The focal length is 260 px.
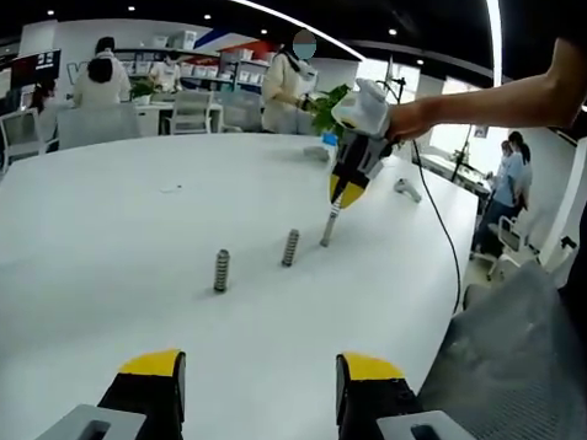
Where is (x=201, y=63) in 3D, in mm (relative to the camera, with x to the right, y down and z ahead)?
(-1921, -3522, 4740)

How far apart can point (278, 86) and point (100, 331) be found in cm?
173.9

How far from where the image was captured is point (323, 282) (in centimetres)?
36.5

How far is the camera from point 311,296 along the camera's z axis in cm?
33.2

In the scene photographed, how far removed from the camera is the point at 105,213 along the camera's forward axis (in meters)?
0.391

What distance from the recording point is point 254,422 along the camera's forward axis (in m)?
0.168

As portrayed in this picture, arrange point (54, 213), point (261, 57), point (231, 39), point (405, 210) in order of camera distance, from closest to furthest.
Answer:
point (54, 213) → point (405, 210) → point (231, 39) → point (261, 57)

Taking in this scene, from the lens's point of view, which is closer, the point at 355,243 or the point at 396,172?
the point at 355,243

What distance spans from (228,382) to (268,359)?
0.050 metres

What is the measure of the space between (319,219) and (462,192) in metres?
1.455

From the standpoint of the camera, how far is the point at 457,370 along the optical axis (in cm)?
25.5

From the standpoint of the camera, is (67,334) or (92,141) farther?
(92,141)

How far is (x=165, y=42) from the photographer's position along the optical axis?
13.479ft

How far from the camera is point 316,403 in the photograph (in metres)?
0.197

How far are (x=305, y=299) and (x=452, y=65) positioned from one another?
6242mm

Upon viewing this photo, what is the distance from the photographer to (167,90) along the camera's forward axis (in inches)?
136.76

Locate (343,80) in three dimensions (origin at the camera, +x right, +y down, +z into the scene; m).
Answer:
(1.294, -3.386, 5.601)

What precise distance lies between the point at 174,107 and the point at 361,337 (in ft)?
10.328

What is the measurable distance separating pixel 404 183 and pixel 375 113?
2.192ft

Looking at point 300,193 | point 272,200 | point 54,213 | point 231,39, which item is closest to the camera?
point 54,213

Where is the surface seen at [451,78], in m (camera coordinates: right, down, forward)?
(3.528, -3.128, 4.308)

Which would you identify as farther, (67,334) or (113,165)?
(113,165)

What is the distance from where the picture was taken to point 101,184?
19.32 inches
